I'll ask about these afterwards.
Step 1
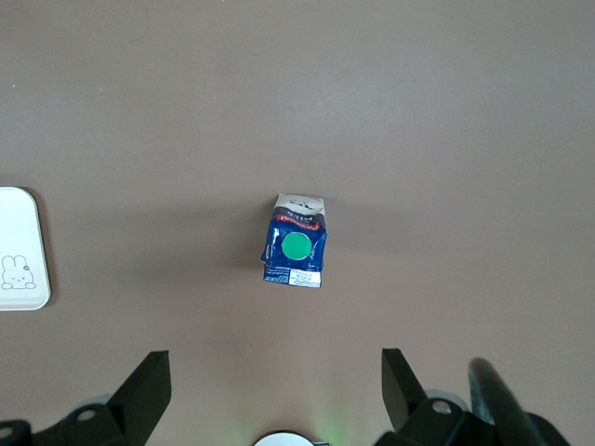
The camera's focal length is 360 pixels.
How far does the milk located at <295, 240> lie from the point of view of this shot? around 42 centimeters
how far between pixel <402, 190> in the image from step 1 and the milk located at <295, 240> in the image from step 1 around 28 centimeters
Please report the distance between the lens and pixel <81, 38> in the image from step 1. around 56 centimeters
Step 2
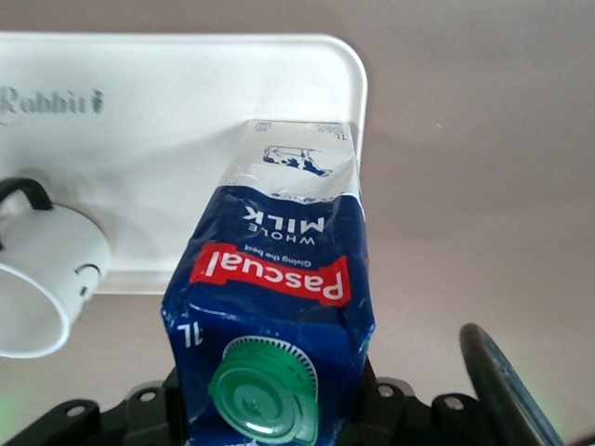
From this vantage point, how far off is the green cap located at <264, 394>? around 10 centimeters
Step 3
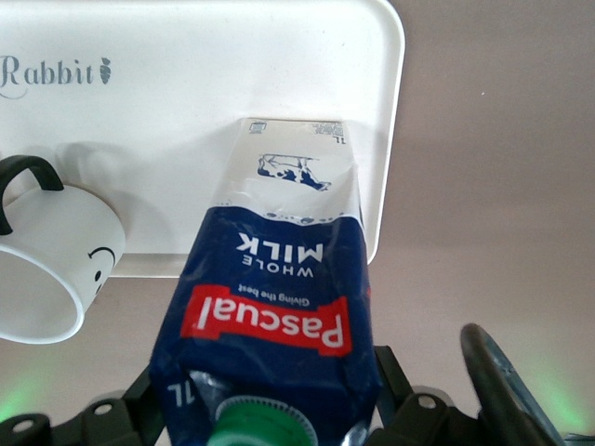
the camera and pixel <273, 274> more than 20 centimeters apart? no
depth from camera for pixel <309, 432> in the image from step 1 around 71 centimeters
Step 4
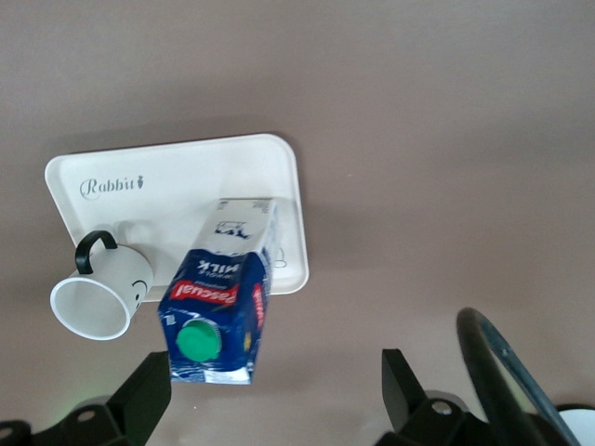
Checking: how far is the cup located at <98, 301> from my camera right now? around 48 centimeters
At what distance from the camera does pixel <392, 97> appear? around 39 centimeters
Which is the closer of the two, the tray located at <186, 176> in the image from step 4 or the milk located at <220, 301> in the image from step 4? the milk
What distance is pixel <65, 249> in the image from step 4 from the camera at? around 50 centimeters
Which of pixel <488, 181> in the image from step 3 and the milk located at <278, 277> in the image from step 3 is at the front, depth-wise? the milk located at <278, 277> in the image from step 3
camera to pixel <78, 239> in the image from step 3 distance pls around 25 centimeters
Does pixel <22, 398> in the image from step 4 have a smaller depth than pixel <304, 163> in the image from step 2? no
